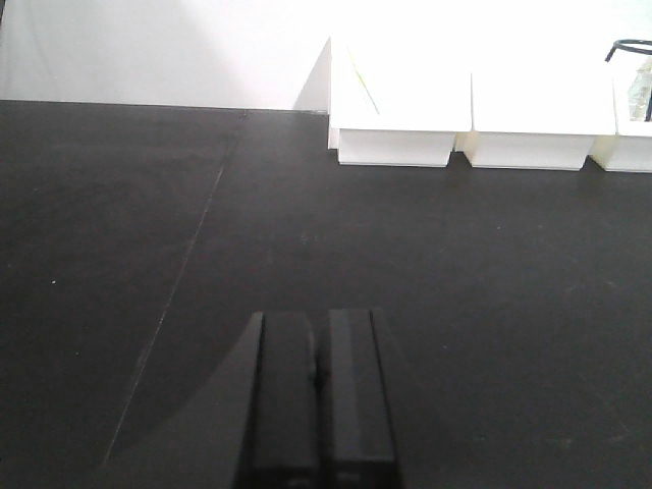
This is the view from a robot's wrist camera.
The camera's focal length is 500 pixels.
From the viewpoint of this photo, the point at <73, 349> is 13.0 in away.
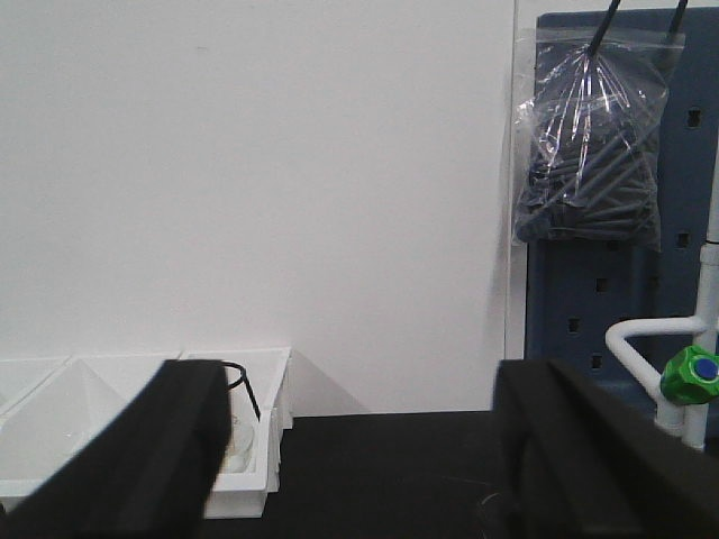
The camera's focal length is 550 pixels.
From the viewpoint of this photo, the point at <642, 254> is 29.3 in away.
